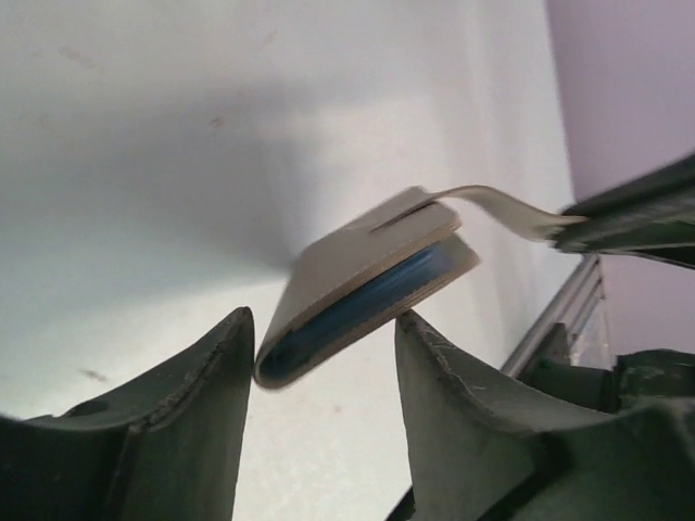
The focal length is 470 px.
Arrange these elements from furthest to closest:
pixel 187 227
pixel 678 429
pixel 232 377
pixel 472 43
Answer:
pixel 472 43, pixel 187 227, pixel 232 377, pixel 678 429

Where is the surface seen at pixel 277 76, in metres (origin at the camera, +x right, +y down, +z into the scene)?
(-0.036, -0.093, 0.233)

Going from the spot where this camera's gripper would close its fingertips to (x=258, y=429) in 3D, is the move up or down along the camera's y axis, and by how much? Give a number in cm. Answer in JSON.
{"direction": "down", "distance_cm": 6.1}

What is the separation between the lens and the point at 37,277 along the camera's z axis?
14.9cm

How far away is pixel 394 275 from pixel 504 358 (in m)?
0.33

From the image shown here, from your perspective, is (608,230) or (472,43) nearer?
(608,230)

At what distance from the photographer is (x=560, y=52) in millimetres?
628

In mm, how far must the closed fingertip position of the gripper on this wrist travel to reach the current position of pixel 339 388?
123

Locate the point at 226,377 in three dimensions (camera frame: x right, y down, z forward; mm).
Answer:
(-27, 26, 103)

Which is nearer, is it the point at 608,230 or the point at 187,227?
the point at 608,230

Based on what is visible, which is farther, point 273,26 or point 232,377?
point 273,26

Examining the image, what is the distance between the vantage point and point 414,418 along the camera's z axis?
0.366 feet

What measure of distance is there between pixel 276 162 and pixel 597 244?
0.15 metres

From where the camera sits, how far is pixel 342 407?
0.855 ft

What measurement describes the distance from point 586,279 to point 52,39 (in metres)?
0.66

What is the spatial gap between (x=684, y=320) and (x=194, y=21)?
2.405 ft

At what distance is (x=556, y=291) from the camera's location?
1.817 ft

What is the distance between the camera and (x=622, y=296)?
2.306ft

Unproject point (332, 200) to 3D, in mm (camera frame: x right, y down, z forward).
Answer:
(-9, -34, 262)

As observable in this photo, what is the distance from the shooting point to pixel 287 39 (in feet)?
0.79

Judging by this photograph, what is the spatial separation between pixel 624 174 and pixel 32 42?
0.69 metres

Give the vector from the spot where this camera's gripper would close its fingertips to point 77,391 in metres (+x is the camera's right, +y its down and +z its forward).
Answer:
(-0.086, 0.027, 0.007)

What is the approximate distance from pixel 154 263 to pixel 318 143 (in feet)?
0.38

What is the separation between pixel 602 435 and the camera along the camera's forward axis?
0.138ft

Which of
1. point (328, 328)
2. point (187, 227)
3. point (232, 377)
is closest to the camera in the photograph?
point (232, 377)

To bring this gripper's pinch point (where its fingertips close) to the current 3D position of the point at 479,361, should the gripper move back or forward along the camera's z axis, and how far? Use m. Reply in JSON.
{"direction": "back", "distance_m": 0.052}

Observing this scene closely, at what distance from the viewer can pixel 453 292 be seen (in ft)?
1.19
